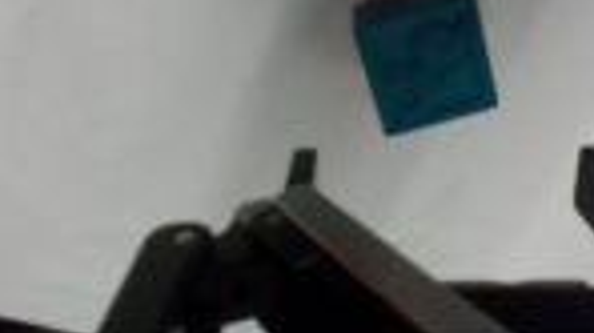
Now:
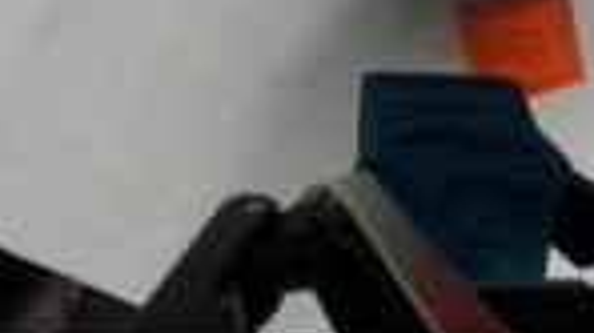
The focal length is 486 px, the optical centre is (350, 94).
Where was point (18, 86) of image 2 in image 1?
out of view
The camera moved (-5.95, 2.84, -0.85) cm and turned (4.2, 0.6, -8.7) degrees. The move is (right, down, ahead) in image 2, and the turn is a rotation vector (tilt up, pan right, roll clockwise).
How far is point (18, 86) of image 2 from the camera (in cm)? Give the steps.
Same point in image 1: out of view, so can't triangulate
Estimated depth ≈ 33.0 cm
